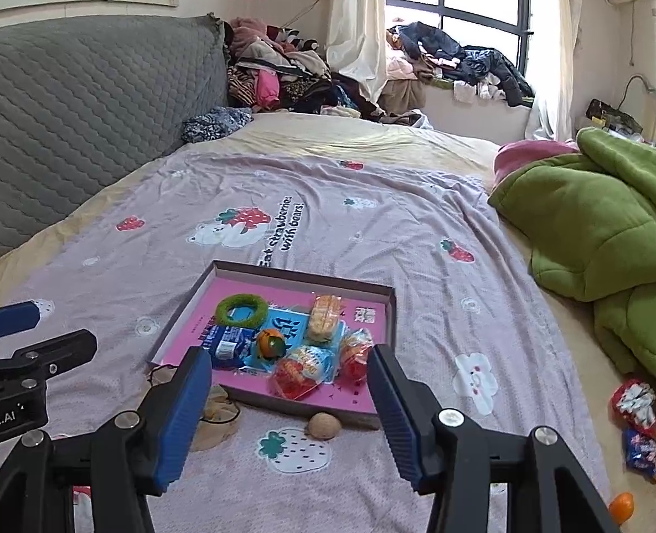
The 3D distance between the walnut seen at (323, 425) and the tray seen at (294, 279) comes to 0.26 m.
Along the depth axis, the tray seen at (294, 279) lies beyond the walnut seen at (323, 425) by 0.21 m.
Relative to the camera, point (522, 262) sits at a depth of 0.62 m.
The 3D distance between point (388, 79) and point (522, 262) comes to 2.17 m.
